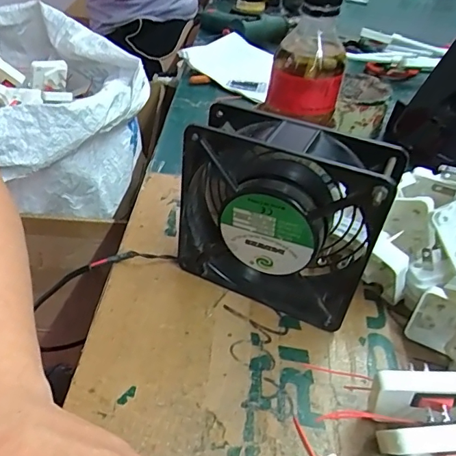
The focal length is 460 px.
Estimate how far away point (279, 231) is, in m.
0.27
